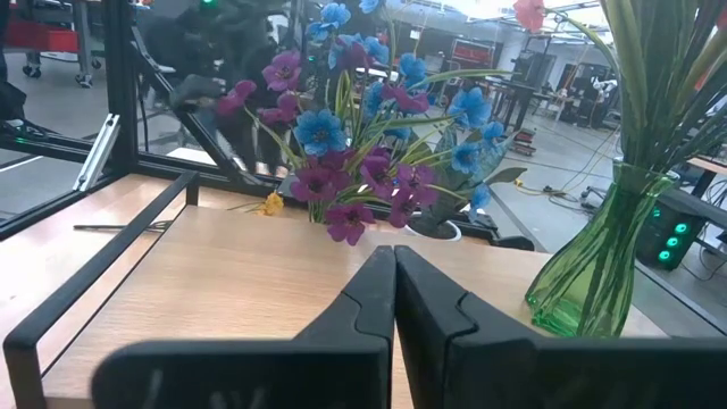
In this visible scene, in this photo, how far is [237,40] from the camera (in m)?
0.425

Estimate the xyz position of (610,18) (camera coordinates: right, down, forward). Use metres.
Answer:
(0.132, -0.098, 0.195)

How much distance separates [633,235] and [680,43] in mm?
118

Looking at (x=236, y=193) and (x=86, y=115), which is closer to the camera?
(x=236, y=193)

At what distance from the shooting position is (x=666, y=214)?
8.219 ft

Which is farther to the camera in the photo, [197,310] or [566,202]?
[566,202]

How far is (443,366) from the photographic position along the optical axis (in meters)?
0.068

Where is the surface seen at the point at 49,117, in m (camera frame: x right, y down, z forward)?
(-2.498, -0.682, 2.920)

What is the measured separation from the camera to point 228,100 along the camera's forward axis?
0.400m

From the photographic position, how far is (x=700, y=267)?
2711mm

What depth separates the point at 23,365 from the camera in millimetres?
148

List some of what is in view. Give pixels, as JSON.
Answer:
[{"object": "green glass vase", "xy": [591, 267]}]

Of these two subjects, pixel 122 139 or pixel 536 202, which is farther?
pixel 536 202

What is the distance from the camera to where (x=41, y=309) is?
0.158 m

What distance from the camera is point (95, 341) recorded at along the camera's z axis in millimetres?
186

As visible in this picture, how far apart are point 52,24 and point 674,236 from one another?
5498 millimetres

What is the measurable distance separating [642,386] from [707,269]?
368.9cm

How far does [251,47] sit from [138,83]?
348 millimetres
